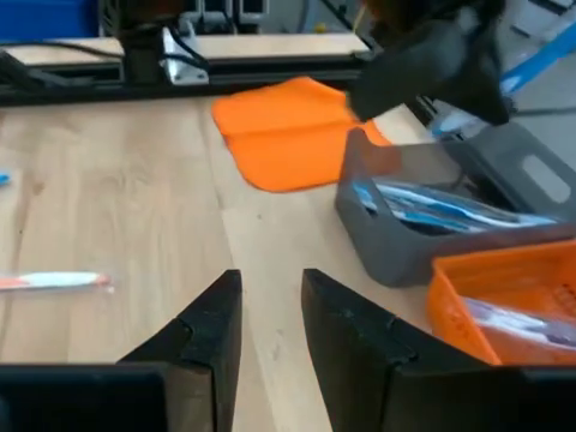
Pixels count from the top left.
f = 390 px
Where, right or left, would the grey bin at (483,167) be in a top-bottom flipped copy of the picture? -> Right
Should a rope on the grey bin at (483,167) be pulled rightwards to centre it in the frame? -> No
